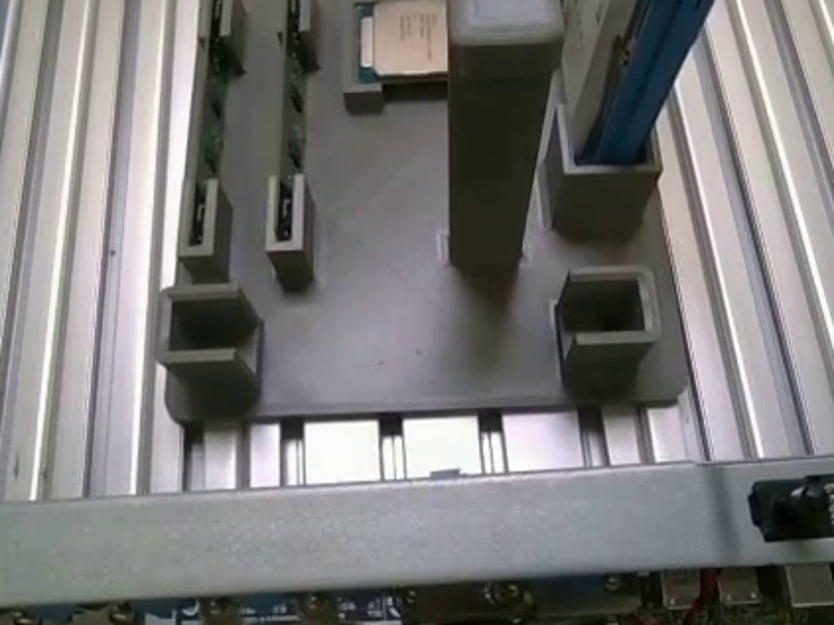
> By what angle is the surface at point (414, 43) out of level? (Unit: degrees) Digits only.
2
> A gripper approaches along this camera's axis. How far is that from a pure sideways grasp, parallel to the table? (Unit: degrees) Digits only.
65
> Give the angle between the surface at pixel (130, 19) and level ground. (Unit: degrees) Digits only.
0
